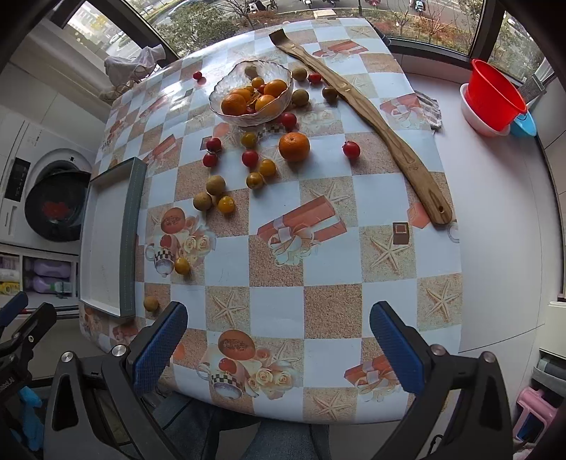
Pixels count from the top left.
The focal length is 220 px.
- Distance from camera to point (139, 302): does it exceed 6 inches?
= Yes.
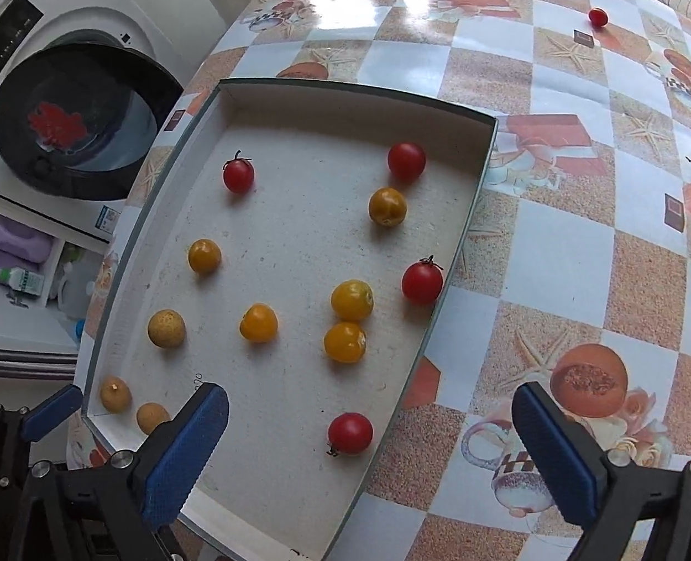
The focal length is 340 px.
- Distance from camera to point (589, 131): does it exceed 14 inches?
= No.
